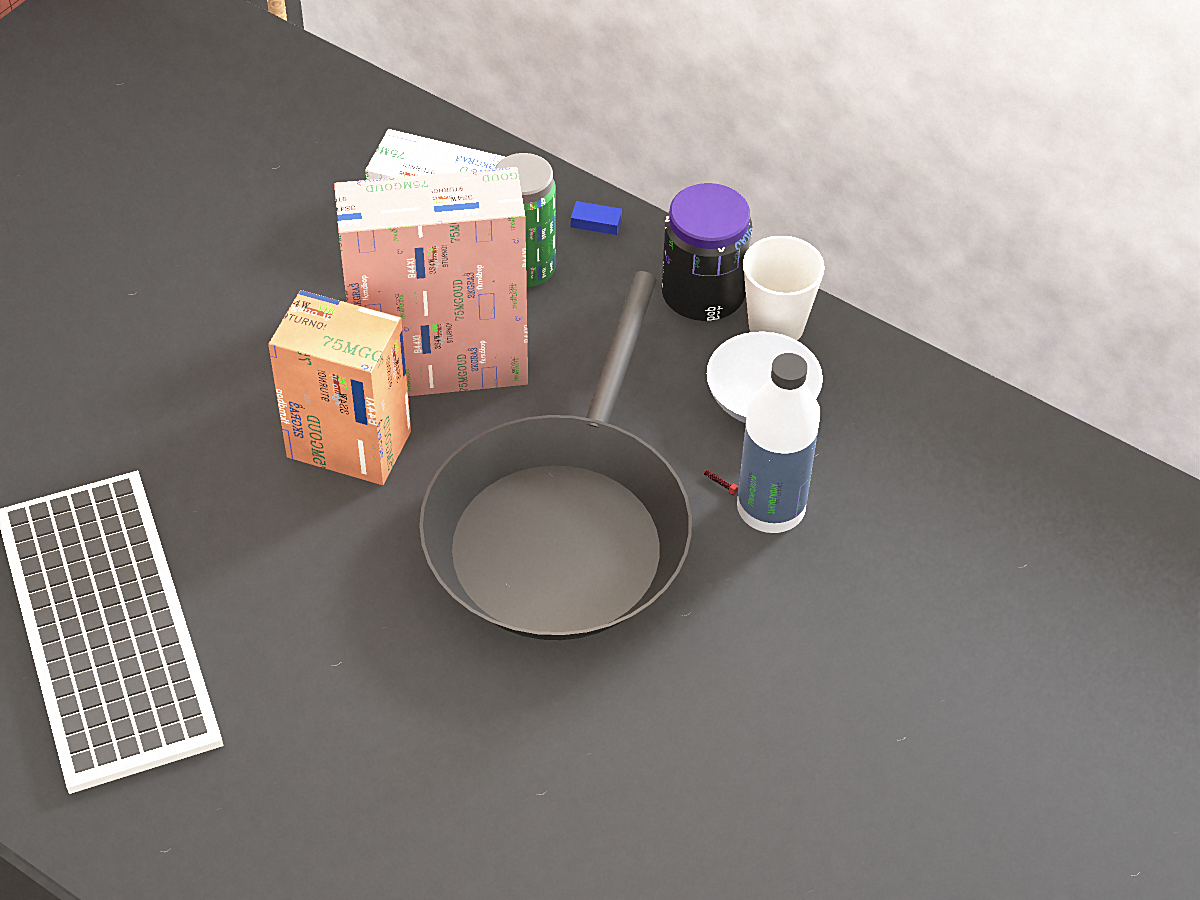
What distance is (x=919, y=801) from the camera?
1.748 meters

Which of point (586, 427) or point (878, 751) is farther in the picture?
point (586, 427)

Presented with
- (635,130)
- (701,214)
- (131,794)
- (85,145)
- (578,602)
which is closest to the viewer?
(131,794)

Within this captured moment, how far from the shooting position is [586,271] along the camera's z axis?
210.9cm

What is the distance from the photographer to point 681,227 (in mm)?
1987

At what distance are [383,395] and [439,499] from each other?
0.107 m

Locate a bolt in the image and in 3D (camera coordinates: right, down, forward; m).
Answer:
(722, 482), at (0.112, 0.030, 1.940)

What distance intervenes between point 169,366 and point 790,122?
2.647 feet

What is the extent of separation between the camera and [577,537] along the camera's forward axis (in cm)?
190.3

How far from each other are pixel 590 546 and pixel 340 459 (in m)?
0.244

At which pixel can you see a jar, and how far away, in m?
(706, 251), 1.991 m

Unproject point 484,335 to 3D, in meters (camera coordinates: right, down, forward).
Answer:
(-0.107, -0.106, 1.952)

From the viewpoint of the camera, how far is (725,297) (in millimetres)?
2043

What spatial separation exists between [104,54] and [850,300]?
3.025ft

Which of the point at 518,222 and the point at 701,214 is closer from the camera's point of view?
the point at 518,222

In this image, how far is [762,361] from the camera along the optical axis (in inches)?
79.67

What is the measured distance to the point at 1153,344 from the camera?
7.625 ft

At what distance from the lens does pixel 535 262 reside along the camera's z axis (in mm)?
2062

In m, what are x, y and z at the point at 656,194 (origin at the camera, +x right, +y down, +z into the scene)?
(0.071, -0.322, 2.663)
